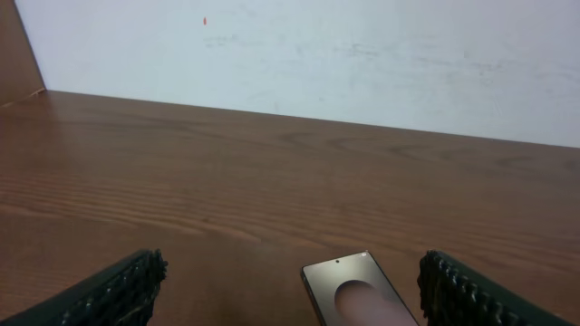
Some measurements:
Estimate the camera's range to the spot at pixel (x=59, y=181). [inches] approximately 14.3 inches
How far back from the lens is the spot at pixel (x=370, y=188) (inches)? approximately 16.4 inches
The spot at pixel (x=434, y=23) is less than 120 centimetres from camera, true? yes
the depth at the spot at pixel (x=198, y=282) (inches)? approximately 10.5 inches
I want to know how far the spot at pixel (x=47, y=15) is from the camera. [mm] approximately 531 millimetres
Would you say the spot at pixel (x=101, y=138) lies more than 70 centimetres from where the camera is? no
